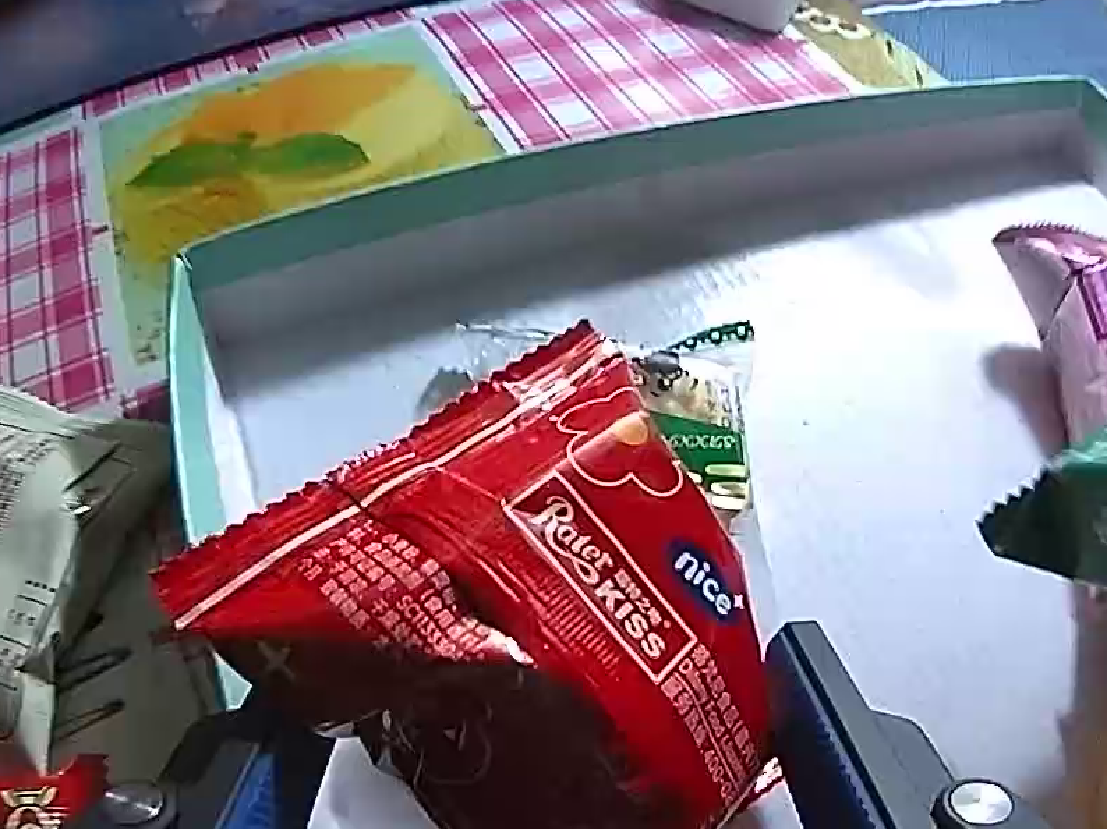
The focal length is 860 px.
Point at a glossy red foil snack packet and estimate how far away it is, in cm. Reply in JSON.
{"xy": [515, 595], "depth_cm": 9.5}
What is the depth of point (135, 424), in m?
0.181
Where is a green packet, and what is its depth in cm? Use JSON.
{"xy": [1072, 520], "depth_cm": 12.7}
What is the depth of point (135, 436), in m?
0.177
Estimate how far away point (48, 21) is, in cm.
22.9
